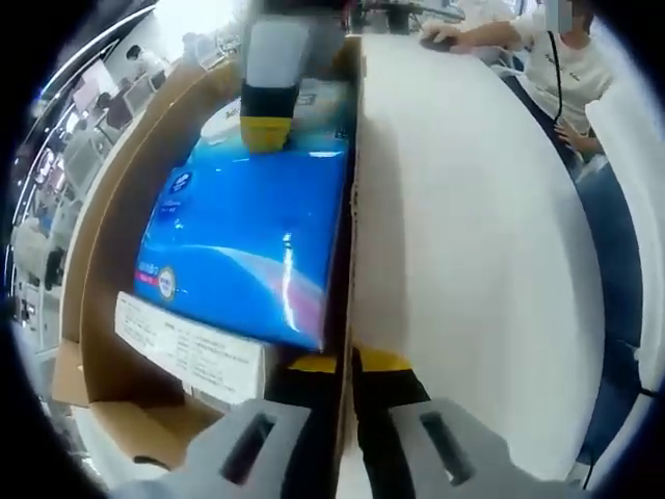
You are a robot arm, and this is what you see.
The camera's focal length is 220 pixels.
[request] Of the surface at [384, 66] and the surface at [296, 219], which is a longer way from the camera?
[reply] The surface at [384, 66].
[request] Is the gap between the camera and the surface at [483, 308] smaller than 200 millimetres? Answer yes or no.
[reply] Yes.
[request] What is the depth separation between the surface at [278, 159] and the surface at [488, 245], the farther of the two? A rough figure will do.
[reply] About 31 millimetres.
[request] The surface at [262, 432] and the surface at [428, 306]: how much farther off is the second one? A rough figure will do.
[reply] About 79 millimetres.
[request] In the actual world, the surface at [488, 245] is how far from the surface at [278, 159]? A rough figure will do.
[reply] About 148 millimetres.
